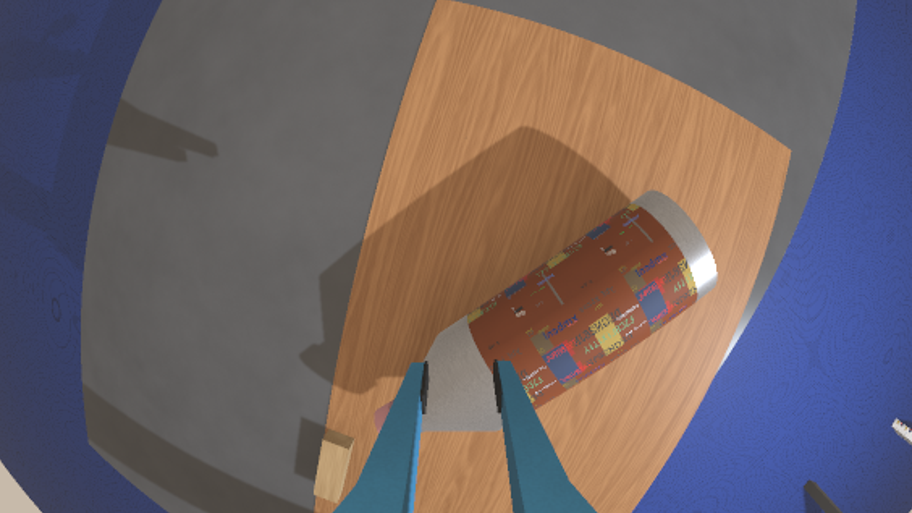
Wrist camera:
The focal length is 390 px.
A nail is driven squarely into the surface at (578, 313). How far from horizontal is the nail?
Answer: 68°
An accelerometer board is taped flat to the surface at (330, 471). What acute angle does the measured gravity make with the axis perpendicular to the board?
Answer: 0°
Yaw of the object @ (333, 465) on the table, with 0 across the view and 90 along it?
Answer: 72°
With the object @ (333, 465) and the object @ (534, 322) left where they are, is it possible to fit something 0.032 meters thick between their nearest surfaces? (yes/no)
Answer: yes
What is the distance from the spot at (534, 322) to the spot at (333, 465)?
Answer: 0.205 meters
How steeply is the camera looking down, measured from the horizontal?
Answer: 80°
